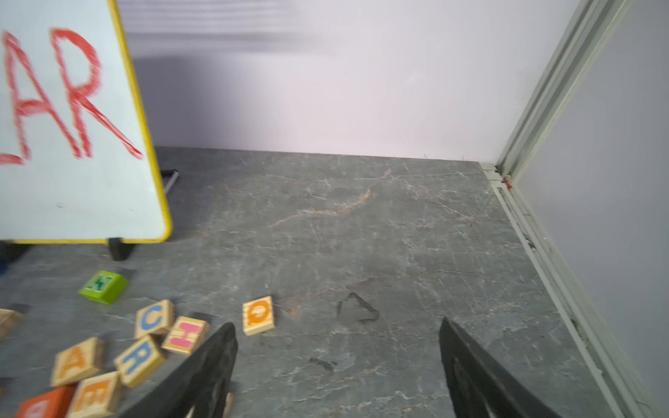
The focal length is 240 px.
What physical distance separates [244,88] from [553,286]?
1.840 ft

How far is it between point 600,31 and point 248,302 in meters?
0.579

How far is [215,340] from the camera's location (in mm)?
86

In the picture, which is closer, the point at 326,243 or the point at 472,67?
the point at 326,243

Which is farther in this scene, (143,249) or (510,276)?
(143,249)

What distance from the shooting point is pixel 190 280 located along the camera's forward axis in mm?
306

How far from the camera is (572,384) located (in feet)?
0.747

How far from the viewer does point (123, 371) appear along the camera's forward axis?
23.2 cm

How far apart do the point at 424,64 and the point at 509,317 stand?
1.205 ft

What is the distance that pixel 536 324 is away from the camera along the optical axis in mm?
264

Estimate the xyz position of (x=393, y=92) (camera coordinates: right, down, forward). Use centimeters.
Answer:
(10.6, -19.6, 42.2)

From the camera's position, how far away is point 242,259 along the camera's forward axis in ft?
1.066

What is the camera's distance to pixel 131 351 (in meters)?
0.242

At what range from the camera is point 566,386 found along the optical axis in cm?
22.7

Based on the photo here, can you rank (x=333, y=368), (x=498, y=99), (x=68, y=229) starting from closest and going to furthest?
(x=333, y=368) < (x=68, y=229) < (x=498, y=99)

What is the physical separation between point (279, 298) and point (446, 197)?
303 millimetres

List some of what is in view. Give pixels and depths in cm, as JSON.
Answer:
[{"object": "block", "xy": [76, 360], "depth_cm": 23.8}]

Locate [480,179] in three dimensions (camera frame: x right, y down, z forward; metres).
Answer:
(0.268, -0.051, 0.429)
